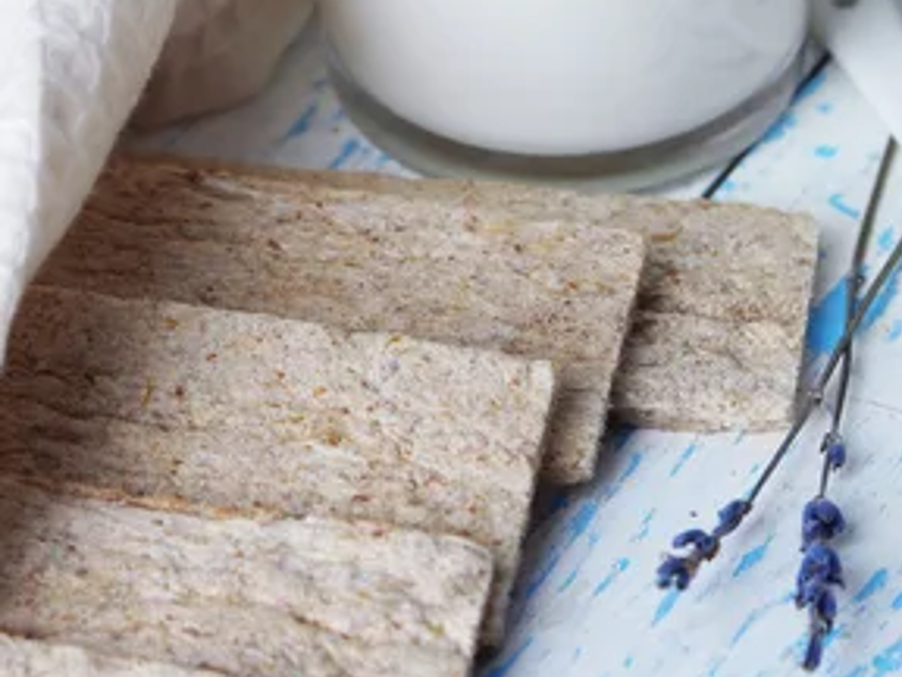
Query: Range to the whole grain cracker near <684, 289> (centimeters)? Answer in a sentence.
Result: The range from the camera to the whole grain cracker near <684, 289> is 56.5 cm.
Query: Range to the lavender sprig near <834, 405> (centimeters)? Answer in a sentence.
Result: The range from the camera to the lavender sprig near <834, 405> is 56.0 cm.
